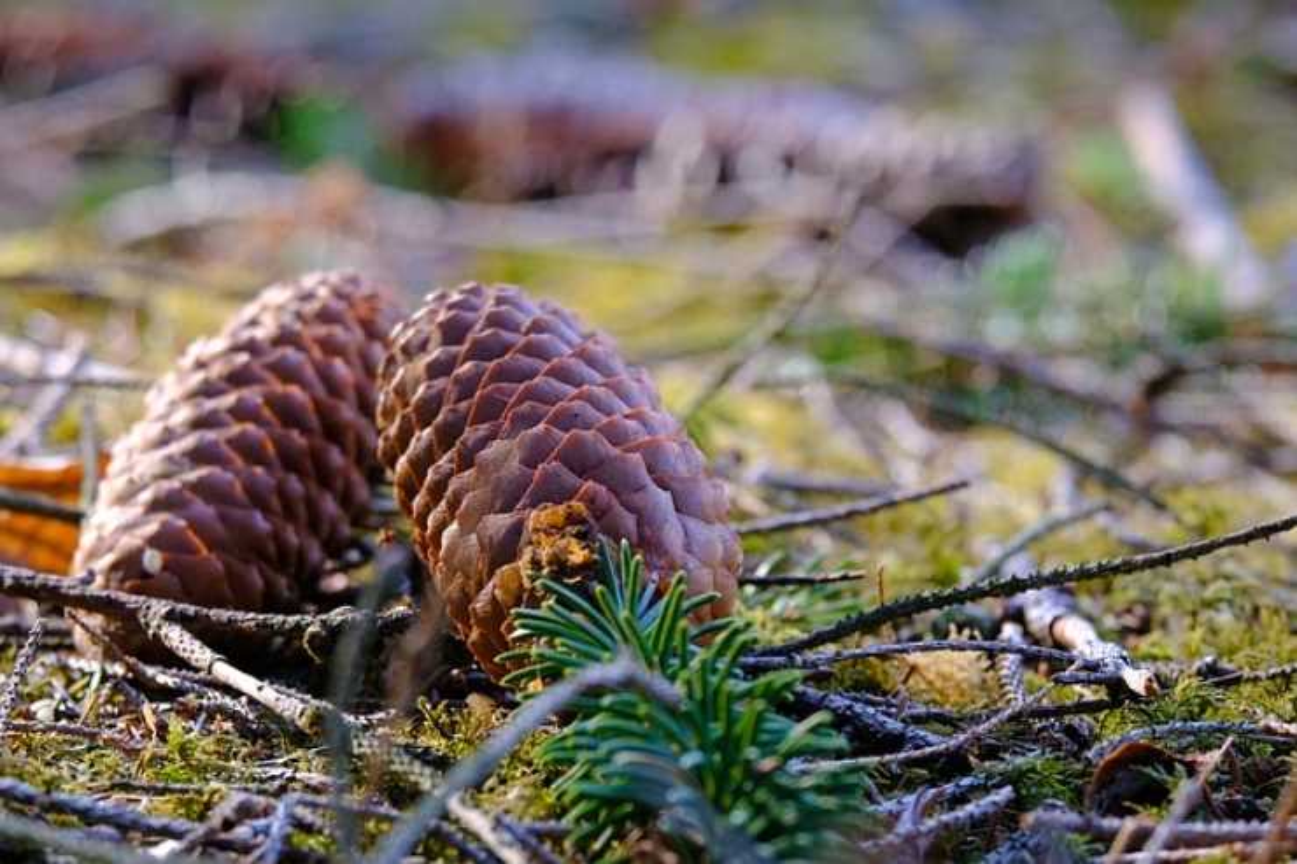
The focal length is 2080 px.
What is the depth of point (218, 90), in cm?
70.1
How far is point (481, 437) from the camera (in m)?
0.302
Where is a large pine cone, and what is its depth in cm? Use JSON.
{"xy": [533, 449], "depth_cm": 29.9}
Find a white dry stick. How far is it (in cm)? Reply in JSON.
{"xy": [1190, 195], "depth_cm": 58.7}
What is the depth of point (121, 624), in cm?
31.3
